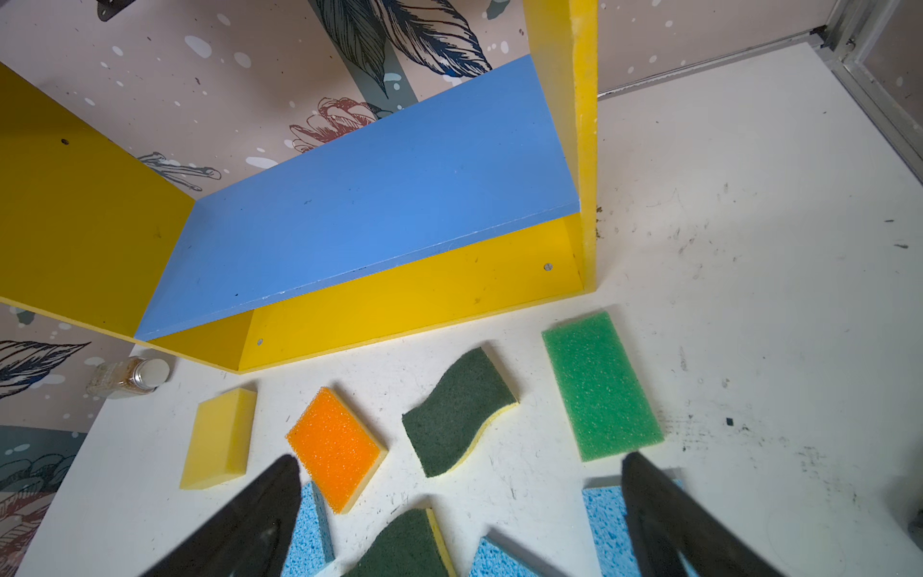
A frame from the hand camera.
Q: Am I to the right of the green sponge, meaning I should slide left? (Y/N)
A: N
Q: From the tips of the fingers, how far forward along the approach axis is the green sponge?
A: roughly 162 millimetres
